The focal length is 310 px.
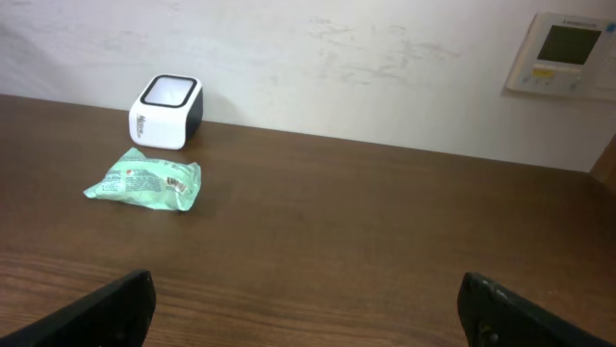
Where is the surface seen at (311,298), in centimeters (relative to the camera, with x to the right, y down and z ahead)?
(0.6, 11.8, 29.3)

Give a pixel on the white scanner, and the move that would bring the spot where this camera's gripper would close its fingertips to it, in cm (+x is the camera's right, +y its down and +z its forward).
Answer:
(166, 110), offset (-21.7, -13.2, 39.2)

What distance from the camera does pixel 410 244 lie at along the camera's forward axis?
37.5 centimetres

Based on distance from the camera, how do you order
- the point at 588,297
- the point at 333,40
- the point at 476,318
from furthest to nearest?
the point at 333,40 > the point at 588,297 > the point at 476,318

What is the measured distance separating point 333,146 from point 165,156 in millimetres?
294

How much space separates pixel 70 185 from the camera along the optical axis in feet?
1.305

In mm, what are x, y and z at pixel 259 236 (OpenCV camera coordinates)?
(-52, 73, 357)

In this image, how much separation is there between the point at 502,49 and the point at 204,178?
528 millimetres

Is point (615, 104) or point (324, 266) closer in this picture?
point (324, 266)

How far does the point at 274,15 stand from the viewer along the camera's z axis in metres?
0.530

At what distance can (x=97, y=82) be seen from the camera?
602mm

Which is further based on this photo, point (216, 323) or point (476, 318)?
point (216, 323)

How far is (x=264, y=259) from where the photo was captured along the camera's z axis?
327mm

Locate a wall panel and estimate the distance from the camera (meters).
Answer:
[565,53], 0.512 meters

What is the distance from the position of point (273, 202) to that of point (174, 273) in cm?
15.4

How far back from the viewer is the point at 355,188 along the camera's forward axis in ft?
1.544

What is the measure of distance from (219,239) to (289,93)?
340 millimetres

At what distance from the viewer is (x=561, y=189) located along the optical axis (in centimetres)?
55.0

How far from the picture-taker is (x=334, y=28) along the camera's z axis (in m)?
0.529

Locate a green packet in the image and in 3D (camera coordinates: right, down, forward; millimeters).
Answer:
[144,180], at (-182, 10, 353)
